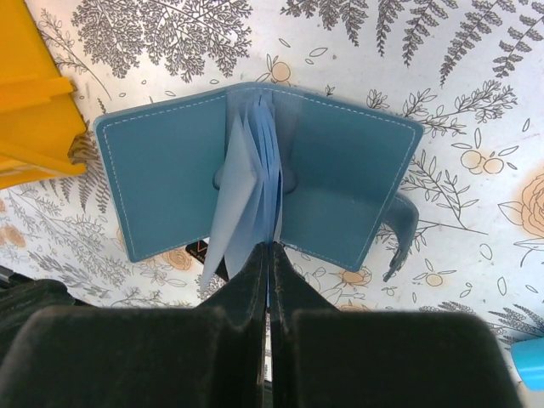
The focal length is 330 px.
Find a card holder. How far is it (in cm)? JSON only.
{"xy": [344, 153], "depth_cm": 16.8}
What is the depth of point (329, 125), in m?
0.163
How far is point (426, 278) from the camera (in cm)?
20.1
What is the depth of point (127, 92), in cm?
21.6
